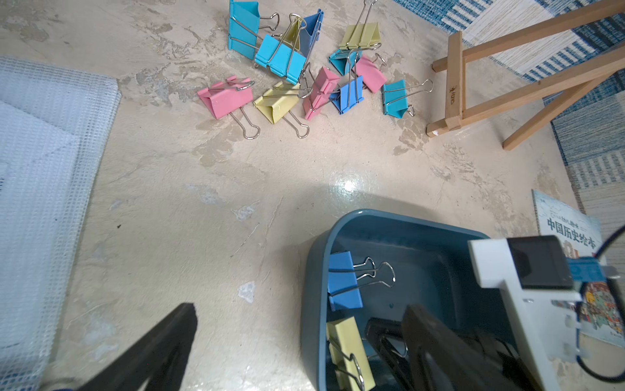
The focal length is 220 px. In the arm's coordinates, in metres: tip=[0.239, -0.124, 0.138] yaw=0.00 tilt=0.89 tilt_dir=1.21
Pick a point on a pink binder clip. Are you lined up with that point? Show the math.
Pink binder clip: at (326, 80)
Going straight down, the gripper lands at: (250, 292)
Gap right in the picture ≈ 0.058 m
Gap up in the picture ≈ 0.202 m
Picture right, in the arm's axes = (cos(yaw), sin(yaw)) = (cos(0.00), sin(0.00)) = (1.000, 0.000)
Picture up, in the arm's axes = (-sin(yaw), cos(yaw)) = (0.000, 1.000)
Move = gap right × picture right + gap up × picture up = 0.058 × (1.000, 0.000) + 0.202 × (0.000, 1.000) = (0.058, 0.202) m
Target = tip + move = (0.239, -0.124) + (0.058, 0.202) = (0.297, 0.078) m
Length of the move = √(0.058² + 0.202²) = 0.210 m
Lined up (within 0.02 m)? 0.210 ≥ 0.02, so no
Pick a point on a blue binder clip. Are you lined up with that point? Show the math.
Blue binder clip: at (242, 14)
Going straight down, the gripper lands at: (250, 292)
Gap right in the picture ≈ -0.037 m
Gap up in the picture ≈ 0.255 m
Picture right, in the arm's axes = (cos(yaw), sin(yaw)) = (cos(0.00), sin(0.00)) = (1.000, 0.000)
Picture up, in the arm's axes = (-sin(yaw), cos(yaw)) = (0.000, 1.000)
Move = gap right × picture right + gap up × picture up = -0.037 × (1.000, 0.000) + 0.255 × (0.000, 1.000) = (-0.037, 0.255) m
Target = tip + move = (0.239, -0.124) + (-0.037, 0.255) = (0.202, 0.131) m
Length of the move = √((-0.037)² + 0.255²) = 0.258 m
Lined up (within 0.02 m)? 0.258 ≥ 0.02, so no
